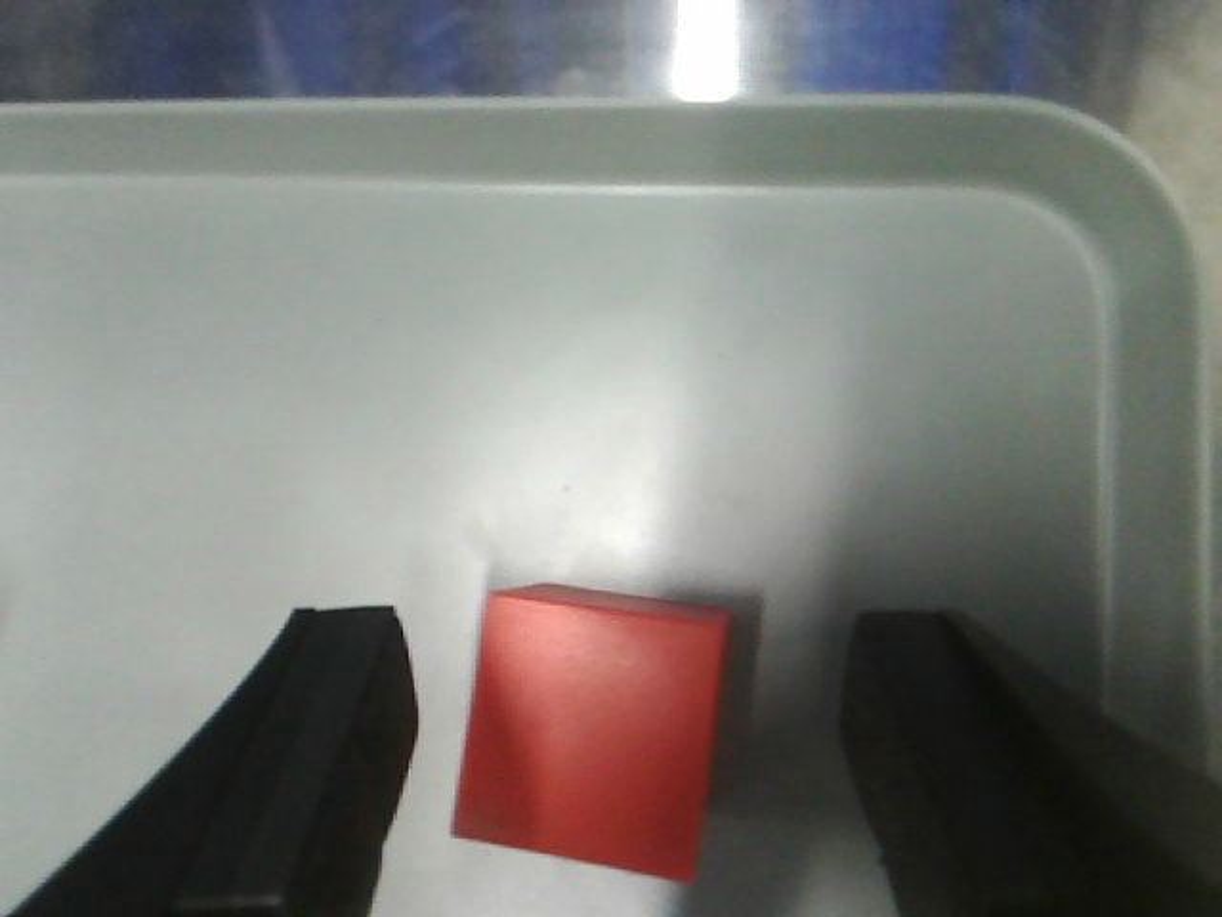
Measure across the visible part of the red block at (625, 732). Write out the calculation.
Physical size ~ 3.5 cm
Opposite edges: (472, 709), (710, 745)
Size in the image = sqrt((710 - 472)**2 + (745 - 709)**2) = 241 px
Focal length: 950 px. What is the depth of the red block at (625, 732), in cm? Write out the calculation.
Depth = focal length * physical size / size in the image = 950 * 3.5 / 241 = 13.8 cm
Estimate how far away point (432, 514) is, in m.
0.187
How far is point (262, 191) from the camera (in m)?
0.202
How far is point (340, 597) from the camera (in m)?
0.187
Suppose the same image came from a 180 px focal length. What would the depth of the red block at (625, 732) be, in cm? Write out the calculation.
Depth = focal length * physical size / size in the image = 180 * 3.5 / 241 = 2.6 cm
